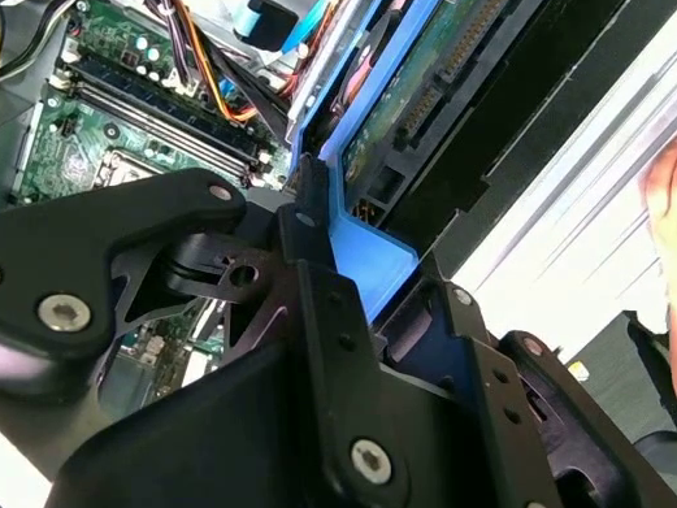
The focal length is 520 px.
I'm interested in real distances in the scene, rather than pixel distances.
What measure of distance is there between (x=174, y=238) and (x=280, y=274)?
21 millimetres

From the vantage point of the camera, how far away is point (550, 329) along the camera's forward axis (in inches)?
19.70

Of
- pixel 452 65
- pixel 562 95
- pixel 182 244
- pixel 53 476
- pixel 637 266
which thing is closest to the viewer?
pixel 53 476

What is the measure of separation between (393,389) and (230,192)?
0.055 meters

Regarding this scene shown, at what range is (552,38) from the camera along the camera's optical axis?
11.7 centimetres

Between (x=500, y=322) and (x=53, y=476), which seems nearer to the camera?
(x=53, y=476)

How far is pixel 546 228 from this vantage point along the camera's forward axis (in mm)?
440

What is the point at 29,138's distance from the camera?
373 mm

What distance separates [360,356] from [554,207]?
39.4cm

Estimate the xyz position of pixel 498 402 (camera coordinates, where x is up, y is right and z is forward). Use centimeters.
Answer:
(-2.5, 2.7, 8.7)

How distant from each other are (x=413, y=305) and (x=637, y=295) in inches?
17.21

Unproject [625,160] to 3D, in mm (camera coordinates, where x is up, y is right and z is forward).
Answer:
(74, 226, 410)

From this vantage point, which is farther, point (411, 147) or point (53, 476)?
point (411, 147)

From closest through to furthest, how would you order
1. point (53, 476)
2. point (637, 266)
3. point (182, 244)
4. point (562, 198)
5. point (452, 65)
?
1. point (53, 476)
2. point (182, 244)
3. point (452, 65)
4. point (562, 198)
5. point (637, 266)

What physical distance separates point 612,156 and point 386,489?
41.7 cm

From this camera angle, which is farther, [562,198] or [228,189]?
[562,198]

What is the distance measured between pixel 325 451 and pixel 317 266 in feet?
0.131

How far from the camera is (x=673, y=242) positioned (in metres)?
0.417

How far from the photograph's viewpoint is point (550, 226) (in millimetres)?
439

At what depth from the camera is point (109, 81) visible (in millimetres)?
336

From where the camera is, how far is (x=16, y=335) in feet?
0.195

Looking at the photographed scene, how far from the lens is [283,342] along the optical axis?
0.279 feet

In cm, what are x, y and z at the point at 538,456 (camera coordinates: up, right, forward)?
(-3.1, 3.1, 8.0)
